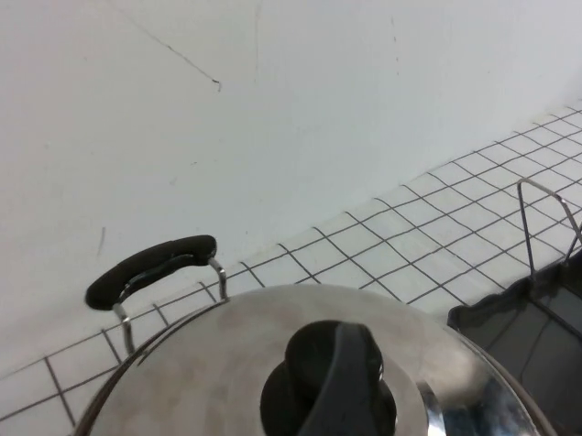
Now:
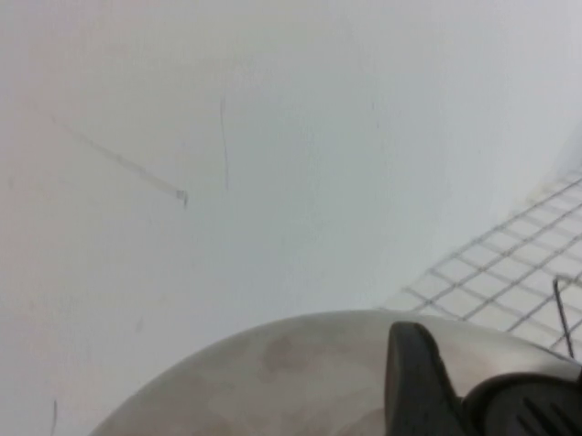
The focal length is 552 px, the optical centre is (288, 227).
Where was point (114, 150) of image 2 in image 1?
[164, 38]
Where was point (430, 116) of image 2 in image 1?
[443, 29]
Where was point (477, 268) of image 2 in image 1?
[471, 173]
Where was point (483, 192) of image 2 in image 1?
[487, 105]
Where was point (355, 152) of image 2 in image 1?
[369, 57]
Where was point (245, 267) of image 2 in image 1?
[263, 150]
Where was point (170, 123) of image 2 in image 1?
[212, 18]
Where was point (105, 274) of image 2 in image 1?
[151, 141]
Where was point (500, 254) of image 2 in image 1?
[495, 163]
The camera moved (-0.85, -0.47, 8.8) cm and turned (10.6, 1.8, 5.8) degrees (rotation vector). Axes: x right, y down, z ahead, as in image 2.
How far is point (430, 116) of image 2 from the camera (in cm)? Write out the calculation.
Same point in image 1: (443, 29)
Lens distortion: small
Corrected for the turn = (443, 29) rotated by (-10.6, -1.8, -5.8) degrees = (403, 126)
Parallax in x = 403 - 430 = -27 px
Pixels from centre = 403 - 288 = 115 px
Depth = (focal length · move right - pixels from centre · move ahead) / parallax = (552 · (-0.85) - 115 · 8.8) / (-27) = (-469.2 - 1012) / (-27) = -1481.2 / (-27) = 54.9 cm
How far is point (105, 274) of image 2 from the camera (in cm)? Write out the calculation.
Same point in image 1: (151, 141)
Lens distortion: small
Corrected for the turn = (151, 141) rotated by (-10.6, -1.8, -5.8) degrees = (131, 258)
Parallax in x = 131 - 105 = 26 px
Pixels from centre = 131 - 288 = -157 px
Depth = (focal length · move right - pixels from centre · move ahead) / parallax = (552 · (-0.85) - (-157) · 8.8) / 26 = (-469.2 - (-1381.6)) / 26 = 912.4 / 26 = 35.1 cm
